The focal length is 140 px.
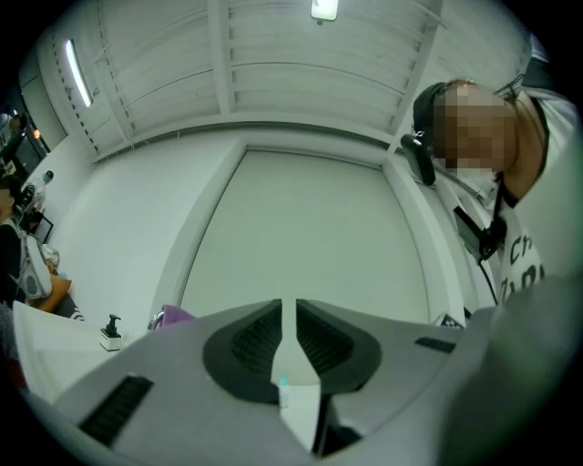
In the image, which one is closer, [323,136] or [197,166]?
[197,166]

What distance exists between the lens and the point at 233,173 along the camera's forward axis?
41.64 inches

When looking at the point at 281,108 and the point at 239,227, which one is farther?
the point at 281,108

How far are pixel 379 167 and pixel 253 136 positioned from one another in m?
1.41

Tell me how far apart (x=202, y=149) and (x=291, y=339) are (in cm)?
154.8

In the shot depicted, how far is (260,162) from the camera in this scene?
116.5 cm

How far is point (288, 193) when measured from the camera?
3.184ft

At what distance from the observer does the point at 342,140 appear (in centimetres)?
116.3

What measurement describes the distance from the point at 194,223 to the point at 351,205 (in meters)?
1.04

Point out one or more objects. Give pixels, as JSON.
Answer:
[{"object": "pump dispenser", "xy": [112, 332]}]

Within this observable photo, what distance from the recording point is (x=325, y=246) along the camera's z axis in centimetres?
77.2

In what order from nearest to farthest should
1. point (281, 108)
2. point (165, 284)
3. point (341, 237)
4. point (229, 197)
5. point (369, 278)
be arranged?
1. point (165, 284)
2. point (369, 278)
3. point (341, 237)
4. point (229, 197)
5. point (281, 108)

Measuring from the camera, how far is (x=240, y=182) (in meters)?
1.01

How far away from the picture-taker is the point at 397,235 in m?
0.85

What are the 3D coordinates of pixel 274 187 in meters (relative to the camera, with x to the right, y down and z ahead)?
(-0.108, -0.349, 0.992)

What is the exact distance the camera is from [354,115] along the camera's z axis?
1110 mm

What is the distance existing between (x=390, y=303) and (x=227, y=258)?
0.95m

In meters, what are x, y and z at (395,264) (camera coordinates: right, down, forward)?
(0.686, 0.195, 0.735)
